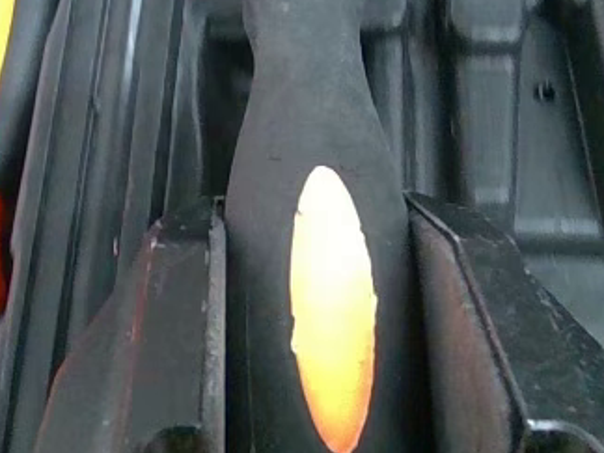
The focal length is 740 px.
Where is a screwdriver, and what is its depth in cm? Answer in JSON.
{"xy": [323, 274], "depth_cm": 7.8}
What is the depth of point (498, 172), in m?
0.114
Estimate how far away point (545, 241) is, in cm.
11.3
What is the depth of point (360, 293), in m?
0.077
